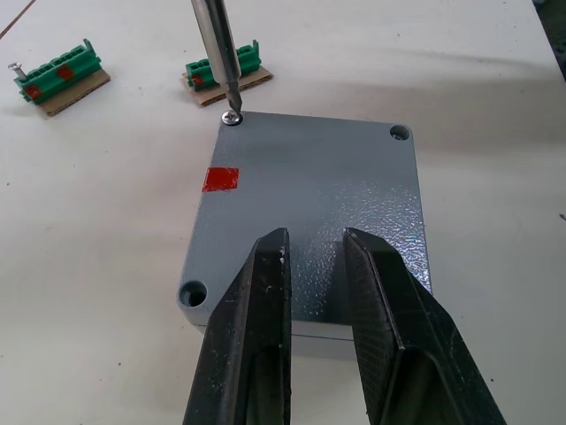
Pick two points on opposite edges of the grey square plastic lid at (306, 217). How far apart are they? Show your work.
Real size ≈ 7.0 cm
Endpoints: (197, 218), (422, 217)
Size in pixels = √((422 - 197)² + (218 - 217)²) = 225 px
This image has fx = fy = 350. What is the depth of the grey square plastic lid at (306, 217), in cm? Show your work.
Distance from the camera = focal length · real size / size in pixels = 350 · 7.0 / 225 = 10.9 cm
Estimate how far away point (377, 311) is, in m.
0.07
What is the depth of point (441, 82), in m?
0.23
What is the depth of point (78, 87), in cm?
21.3
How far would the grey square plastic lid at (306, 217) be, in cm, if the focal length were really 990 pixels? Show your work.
Distance from the camera = focal length · real size / size in pixels = 990 · 7.0 / 225 = 30.8 cm
